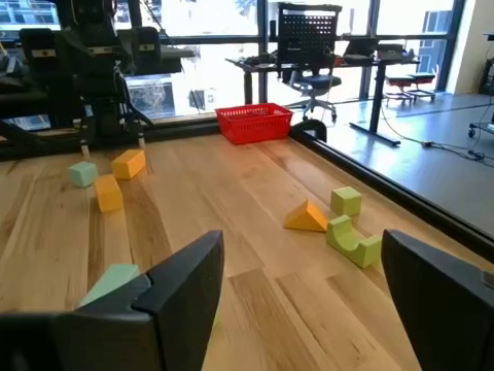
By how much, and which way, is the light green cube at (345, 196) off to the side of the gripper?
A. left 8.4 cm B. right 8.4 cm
B.

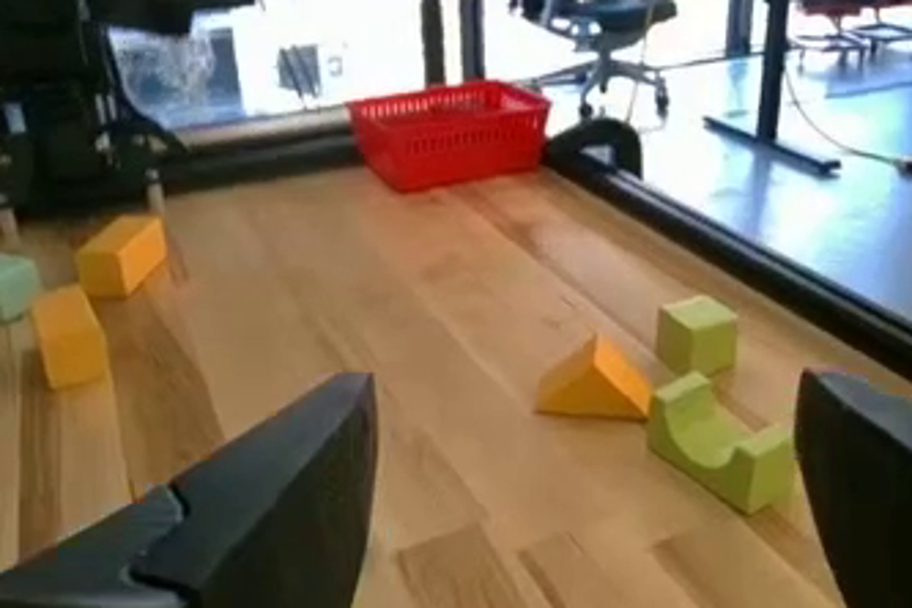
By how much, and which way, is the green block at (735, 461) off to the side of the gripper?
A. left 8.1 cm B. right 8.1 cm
B.

